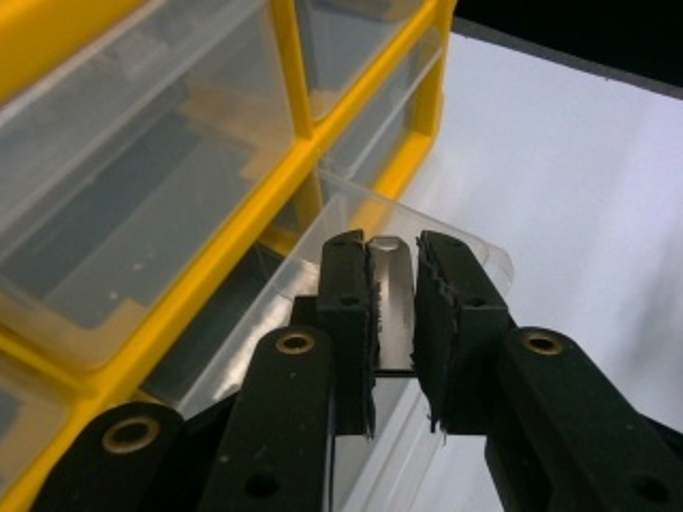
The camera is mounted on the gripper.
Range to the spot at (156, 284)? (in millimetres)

~148 mm

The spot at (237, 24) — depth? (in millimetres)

~125 mm

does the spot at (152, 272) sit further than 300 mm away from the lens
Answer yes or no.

no

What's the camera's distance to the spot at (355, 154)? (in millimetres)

~217 mm

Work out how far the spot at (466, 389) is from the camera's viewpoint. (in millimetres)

~77 mm

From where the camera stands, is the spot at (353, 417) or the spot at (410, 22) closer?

the spot at (353, 417)

